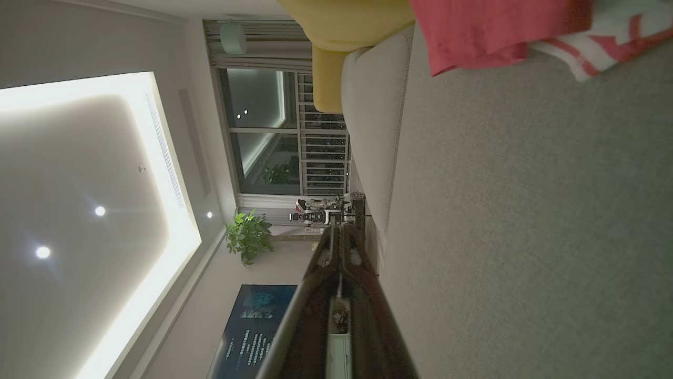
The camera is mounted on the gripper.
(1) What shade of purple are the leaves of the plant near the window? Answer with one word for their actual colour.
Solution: Green
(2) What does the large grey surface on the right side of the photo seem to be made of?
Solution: It seems to be made of woven fabric.
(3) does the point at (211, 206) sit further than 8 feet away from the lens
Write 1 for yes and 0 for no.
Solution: 1
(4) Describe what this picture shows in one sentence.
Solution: A sideways view of a living room shows a gripper in front of a grey fabric surface, with yellow cushions, red and white cloth, a leafy plant, a lit screen, a window and a ceiling with glowing lights.
